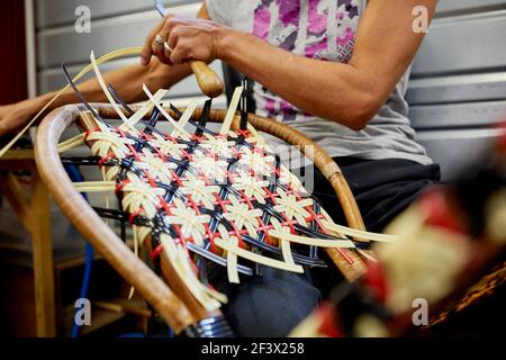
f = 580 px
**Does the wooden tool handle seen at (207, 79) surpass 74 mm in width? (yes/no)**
no

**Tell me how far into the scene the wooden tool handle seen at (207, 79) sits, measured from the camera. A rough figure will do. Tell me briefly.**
It's roughly 875 mm from the lens.

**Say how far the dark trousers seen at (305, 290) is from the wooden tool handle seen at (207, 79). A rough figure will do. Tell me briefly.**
approx 344 mm

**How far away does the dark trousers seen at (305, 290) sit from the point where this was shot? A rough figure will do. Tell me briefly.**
I'd say 768 mm.

